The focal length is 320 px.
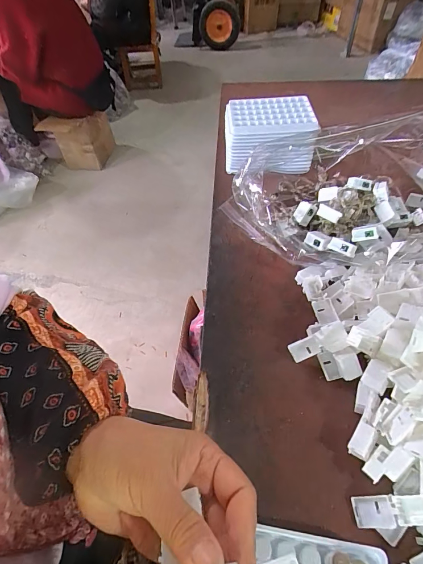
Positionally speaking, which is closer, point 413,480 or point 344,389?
point 413,480

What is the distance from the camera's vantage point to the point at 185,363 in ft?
2.60

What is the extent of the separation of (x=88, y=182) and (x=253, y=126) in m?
1.52

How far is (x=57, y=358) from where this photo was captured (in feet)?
0.86

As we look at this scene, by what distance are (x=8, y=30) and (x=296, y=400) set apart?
1671mm

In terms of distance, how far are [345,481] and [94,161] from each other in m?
1.79

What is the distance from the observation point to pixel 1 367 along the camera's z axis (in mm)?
254

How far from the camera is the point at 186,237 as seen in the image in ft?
4.88

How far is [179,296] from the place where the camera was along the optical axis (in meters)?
1.22

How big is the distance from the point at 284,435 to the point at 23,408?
0.21 m

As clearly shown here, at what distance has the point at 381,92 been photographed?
652mm

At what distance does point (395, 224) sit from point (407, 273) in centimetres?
9.5

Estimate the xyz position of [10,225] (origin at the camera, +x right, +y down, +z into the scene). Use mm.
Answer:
(-948, -264, 1516)

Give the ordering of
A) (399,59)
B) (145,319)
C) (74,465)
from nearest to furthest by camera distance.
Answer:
(74,465) → (145,319) → (399,59)

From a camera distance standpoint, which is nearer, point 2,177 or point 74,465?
point 74,465

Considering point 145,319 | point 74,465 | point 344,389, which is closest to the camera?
point 74,465

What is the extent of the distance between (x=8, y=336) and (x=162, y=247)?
1.19 m

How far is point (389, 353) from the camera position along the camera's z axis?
0.885 ft

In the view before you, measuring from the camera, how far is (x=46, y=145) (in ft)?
6.03

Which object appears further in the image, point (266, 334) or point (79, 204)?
point (79, 204)

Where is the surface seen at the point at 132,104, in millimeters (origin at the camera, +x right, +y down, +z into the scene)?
(-534, -1205, 2180)

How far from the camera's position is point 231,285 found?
1.242 feet

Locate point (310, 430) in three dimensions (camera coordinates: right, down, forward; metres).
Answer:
(0.087, 0.130, 0.282)
